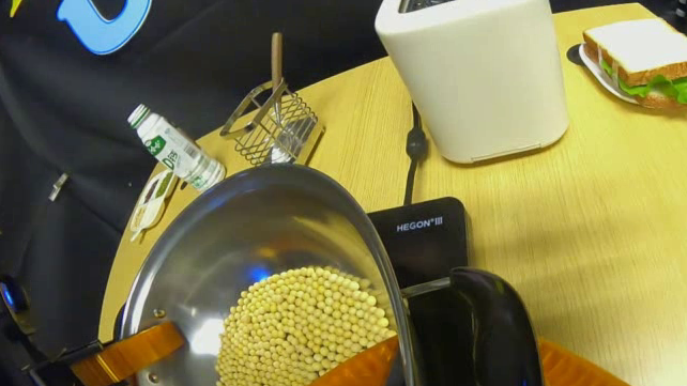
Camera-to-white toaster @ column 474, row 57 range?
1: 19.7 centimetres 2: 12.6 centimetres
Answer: 1
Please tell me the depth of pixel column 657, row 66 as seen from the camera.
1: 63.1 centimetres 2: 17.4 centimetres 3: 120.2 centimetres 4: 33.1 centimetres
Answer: 2
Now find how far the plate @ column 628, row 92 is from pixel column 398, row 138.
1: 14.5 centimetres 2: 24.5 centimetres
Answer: 2
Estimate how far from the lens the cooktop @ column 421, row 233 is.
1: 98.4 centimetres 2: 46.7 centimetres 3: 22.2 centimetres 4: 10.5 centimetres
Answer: 3
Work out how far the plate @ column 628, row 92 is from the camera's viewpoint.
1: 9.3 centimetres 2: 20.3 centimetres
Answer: 2
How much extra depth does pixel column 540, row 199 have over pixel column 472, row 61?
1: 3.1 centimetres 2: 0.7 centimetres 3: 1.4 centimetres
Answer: 1
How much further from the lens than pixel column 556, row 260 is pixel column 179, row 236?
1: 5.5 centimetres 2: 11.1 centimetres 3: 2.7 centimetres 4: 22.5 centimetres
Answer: 1
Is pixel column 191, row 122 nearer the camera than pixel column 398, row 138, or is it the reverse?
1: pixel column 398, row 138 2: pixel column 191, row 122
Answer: 1
